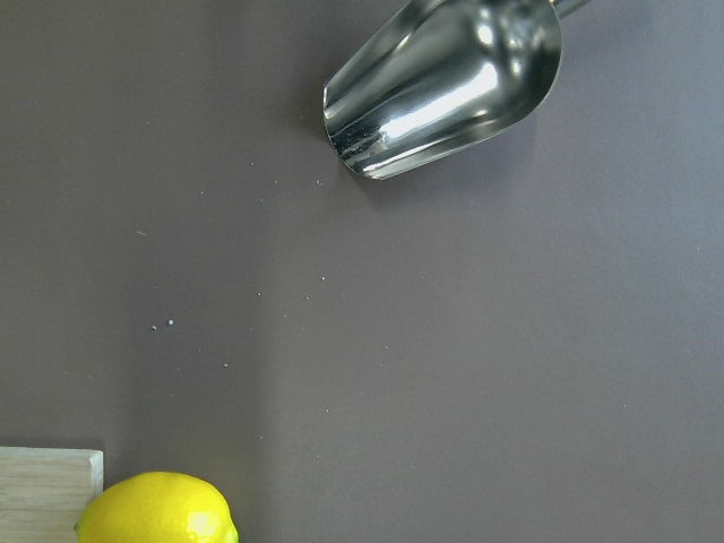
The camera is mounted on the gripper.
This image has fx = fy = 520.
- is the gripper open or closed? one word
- unclear
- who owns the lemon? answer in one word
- unknown
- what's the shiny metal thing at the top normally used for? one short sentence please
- it's normally used for scooping up dry stuff like flour, grains or ice.
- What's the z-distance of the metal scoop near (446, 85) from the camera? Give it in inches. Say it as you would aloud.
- twelve inches
